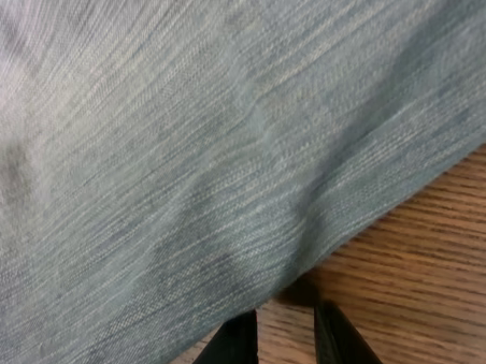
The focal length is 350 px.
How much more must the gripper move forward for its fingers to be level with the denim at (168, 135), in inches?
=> 1.3 in
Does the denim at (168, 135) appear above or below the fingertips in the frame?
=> above
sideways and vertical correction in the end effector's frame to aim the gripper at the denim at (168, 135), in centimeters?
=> 3.9 cm to the left; 4.1 cm up
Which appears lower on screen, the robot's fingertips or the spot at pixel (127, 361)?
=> the spot at pixel (127, 361)
